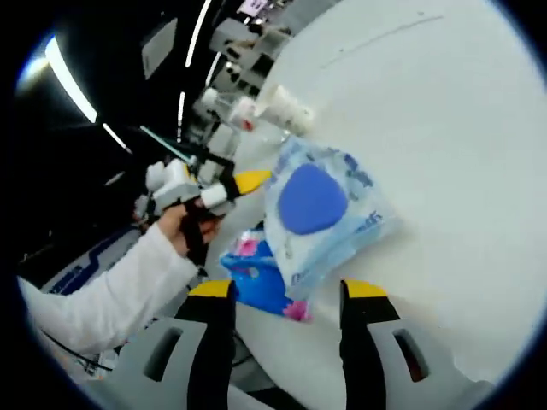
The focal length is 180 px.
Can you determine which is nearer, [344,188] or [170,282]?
[344,188]

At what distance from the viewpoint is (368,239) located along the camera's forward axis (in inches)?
4.65

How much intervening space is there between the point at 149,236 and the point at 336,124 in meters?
0.311

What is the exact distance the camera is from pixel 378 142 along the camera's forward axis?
160 mm

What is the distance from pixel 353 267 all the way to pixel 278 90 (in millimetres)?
247

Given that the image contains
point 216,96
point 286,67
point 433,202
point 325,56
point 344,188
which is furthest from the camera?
point 286,67

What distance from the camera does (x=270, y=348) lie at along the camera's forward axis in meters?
0.191

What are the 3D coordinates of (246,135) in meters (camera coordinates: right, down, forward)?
(-0.129, -0.233, 0.616)

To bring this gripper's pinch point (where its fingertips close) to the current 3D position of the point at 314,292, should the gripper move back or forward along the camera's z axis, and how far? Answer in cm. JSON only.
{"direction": "forward", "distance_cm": 4.5}

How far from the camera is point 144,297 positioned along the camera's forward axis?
183mm

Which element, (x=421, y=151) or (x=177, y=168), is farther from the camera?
(x=177, y=168)

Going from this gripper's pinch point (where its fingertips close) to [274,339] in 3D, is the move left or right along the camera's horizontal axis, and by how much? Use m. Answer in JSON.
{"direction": "left", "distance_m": 0.022}

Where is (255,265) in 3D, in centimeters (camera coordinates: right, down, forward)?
(-3.3, 7.8, 20.5)

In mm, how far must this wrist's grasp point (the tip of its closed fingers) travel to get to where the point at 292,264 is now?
26

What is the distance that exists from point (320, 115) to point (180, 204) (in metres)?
0.254

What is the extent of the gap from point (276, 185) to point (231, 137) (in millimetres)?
1730

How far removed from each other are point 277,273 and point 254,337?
153 millimetres

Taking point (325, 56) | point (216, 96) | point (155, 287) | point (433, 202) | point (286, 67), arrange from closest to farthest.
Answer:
point (433, 202) → point (155, 287) → point (216, 96) → point (325, 56) → point (286, 67)

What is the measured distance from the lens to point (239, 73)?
10.827 ft

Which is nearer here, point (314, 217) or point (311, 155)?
point (314, 217)

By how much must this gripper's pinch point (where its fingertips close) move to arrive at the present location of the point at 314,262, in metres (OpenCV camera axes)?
(0.015, -0.005, 0.012)

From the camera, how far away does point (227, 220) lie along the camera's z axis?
496mm

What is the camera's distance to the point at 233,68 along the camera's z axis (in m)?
3.236

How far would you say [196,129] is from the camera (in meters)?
4.302

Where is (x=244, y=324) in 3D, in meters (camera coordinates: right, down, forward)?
(-0.070, 0.226, 0.268)

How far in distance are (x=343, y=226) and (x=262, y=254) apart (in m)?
0.111

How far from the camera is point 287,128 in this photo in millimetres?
278
